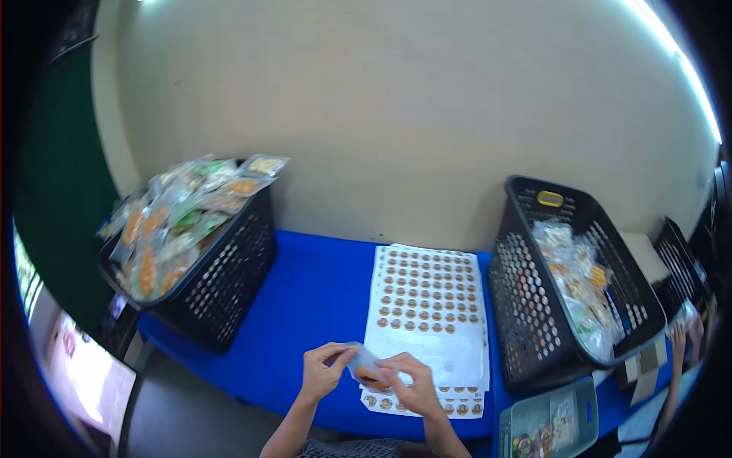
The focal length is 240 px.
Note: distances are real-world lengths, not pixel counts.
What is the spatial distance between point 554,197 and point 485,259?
0.341 metres

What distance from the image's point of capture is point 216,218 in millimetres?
453

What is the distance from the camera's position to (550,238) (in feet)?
1.999

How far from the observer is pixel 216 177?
1.804ft

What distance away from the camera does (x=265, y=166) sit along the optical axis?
1.942 feet

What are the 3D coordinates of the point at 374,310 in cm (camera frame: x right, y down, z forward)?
(0.8, 25.5, 64.3)

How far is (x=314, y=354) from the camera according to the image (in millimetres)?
292

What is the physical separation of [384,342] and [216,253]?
463 millimetres

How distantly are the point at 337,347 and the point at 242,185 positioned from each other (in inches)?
17.59

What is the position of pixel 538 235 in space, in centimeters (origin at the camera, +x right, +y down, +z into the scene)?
(53.9, 4.6, 62.0)

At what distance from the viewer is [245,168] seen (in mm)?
607

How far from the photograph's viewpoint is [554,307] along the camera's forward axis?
0.944ft

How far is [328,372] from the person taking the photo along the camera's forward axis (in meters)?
0.282

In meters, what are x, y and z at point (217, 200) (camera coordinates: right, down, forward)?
(-0.372, -0.052, 0.475)

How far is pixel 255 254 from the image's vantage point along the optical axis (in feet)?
1.940

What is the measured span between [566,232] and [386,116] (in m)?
0.716
